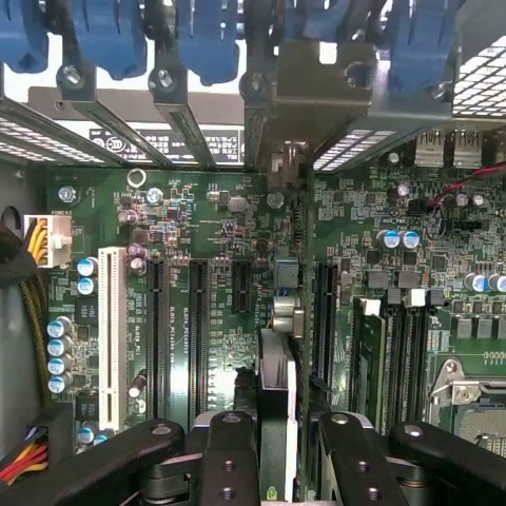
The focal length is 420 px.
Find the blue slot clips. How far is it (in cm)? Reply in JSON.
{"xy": [206, 37], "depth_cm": 7.9}
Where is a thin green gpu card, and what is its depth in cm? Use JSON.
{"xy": [278, 406], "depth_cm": 12.2}
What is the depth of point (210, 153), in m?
0.164
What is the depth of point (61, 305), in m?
0.201
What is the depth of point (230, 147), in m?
0.156
